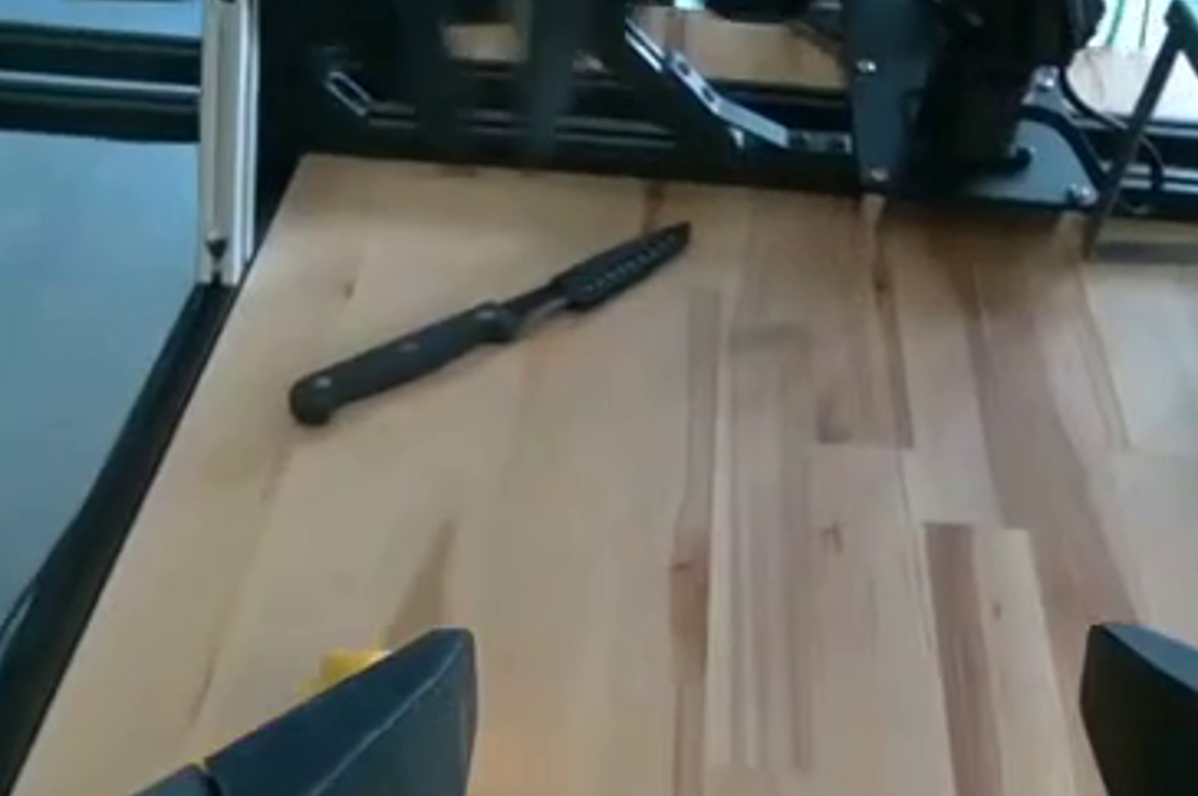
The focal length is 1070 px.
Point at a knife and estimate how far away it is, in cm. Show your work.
Location: (488, 323)
Edges: (290, 410), (689, 239)
Size in pixels = √((689 - 290)² + (410 - 239)²) = 434 px
Actual size ≈ 21.3 cm
Distance from the camera = focal length × actual size / size in pixels = 1070 × 21.3 / 434 = 52.5 cm
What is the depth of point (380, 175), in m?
0.57
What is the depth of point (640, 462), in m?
0.46
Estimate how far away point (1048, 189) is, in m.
0.56
